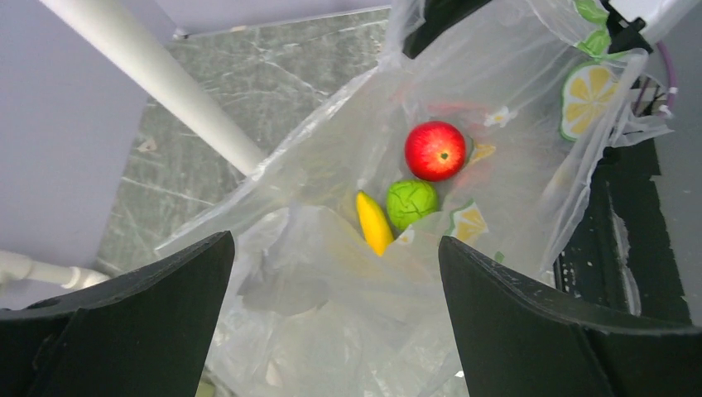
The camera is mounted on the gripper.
1. Ranked by vertical place in the image, with rank 1 nearest the top edge, which of the banana or the red apple has the higher-numbered rank?
the banana
2. Reading the image from its top edge downward, does the red apple come after the banana?
no
